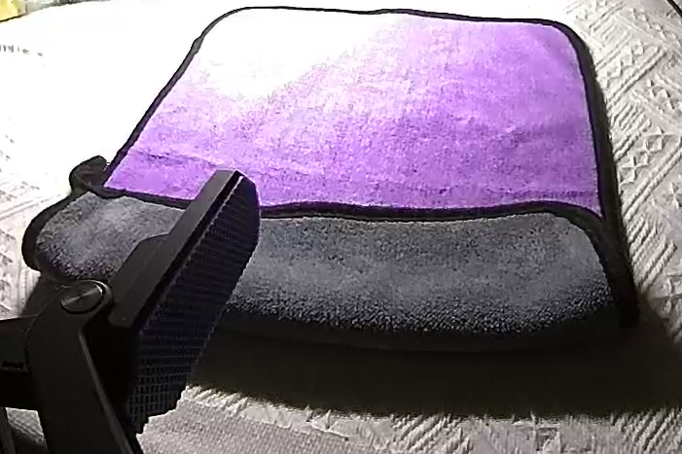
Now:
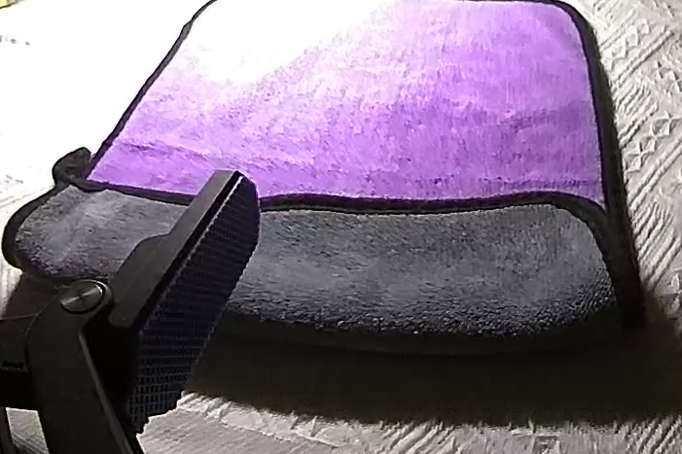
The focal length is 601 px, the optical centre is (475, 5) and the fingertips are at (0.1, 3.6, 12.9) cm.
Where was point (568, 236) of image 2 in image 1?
[566, 242]
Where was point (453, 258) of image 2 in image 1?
[459, 261]
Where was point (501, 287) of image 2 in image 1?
[504, 288]
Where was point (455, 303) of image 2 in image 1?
[462, 303]
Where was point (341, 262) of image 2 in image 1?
[353, 265]
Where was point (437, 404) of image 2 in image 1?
[443, 398]
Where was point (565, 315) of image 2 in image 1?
[565, 314]
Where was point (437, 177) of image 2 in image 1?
[442, 187]
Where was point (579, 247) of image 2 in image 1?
[577, 251]
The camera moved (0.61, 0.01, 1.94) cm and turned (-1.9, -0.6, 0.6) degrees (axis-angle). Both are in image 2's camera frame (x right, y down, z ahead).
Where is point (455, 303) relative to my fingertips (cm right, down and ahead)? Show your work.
Same point in image 1: (462, 303)
Lens distortion: noticeable, but triangulation still works here
With the camera's turn undone = (462, 303) rotated by (1.9, 0.6, -0.6) degrees = (471, 279)
Parallax in y = 279 - 303 = -24 px
Pixels from centre = 279 - 5 = 274 px
Depth = (focal length * move down - pixels from centre * move ahead) / parallax = (601 * 0.01 - 274 * 1.94) / (-24) = (6.01 - 531.56) / (-24) = -525.55 / (-24) = 21.9 cm
Right of the camera: about -0.8 cm
Down from the camera: about 11.9 cm
Offset = (right, down, depth) - fingertips = (-0.8, 11.9, 21.9) - (0.1, 3.6, 12.9) = (-0.9, 8.3, 9.0) cm
Would closing now pinch that exact spot? no
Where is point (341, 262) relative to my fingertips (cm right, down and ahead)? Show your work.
Same point in image 1: (353, 265)
Lens distortion: too large to triangulate
Depth: about 24.4 cm
Right of the camera: about -5.9 cm
Down from the camera: about 11.4 cm
Offset = (right, down, depth) - fingertips = (-5.9, 11.4, 24.4) - (0.1, 3.6, 12.9) = (-6.0, 7.8, 11.5) cm
Would closing now pinch that exact spot? no
